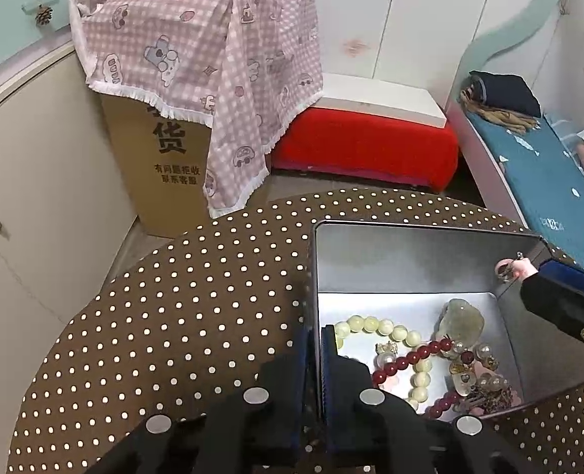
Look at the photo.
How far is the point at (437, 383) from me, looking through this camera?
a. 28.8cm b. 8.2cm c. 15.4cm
c. 15.4cm
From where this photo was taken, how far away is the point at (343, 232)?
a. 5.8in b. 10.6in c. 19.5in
a. 5.8in
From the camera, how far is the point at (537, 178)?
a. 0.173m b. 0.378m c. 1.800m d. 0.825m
d. 0.825m
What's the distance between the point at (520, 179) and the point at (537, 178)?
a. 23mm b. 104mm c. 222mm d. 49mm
b. 104mm
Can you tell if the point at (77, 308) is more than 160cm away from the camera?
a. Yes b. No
b. No
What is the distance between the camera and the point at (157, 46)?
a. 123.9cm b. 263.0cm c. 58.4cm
c. 58.4cm
